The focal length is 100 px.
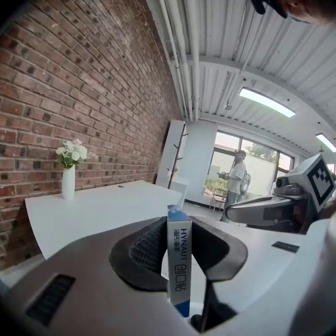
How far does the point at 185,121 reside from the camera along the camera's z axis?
9.556 ft

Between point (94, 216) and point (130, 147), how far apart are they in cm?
75.6

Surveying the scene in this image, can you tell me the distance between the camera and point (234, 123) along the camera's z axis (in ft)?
8.226

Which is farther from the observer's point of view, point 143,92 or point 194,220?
point 143,92

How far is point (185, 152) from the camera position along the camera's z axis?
290.2 centimetres

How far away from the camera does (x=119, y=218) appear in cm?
44.1

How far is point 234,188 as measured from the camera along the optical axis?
66.72 inches

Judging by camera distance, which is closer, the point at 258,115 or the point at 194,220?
the point at 194,220

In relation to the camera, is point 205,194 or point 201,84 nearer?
point 201,84

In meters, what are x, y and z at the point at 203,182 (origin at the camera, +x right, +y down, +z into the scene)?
(1.063, 0.430, 2.789)

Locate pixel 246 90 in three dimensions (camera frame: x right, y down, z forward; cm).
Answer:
(118.5, -123.4, 104.4)

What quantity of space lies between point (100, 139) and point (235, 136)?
355.4 centimetres

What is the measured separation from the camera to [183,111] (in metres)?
2.473

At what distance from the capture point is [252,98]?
113.2 centimetres

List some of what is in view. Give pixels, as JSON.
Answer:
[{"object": "person", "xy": [236, 173]}, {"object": "box", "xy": [180, 262]}]

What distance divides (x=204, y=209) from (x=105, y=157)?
275.8cm

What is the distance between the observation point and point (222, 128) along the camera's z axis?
2.804 meters

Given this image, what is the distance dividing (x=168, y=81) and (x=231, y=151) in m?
2.685
